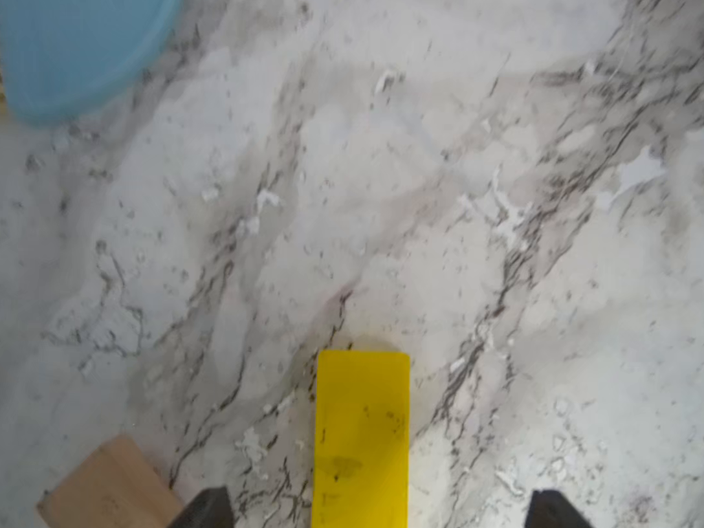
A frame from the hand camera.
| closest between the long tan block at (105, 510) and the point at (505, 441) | long tan block at (105, 510) |
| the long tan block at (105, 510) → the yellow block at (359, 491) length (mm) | 76 |
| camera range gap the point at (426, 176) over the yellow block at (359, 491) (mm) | 26 |
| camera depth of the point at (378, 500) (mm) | 137 |
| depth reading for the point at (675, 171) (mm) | 167 |
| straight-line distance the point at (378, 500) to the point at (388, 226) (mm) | 86 |
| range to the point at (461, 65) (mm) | 167 |
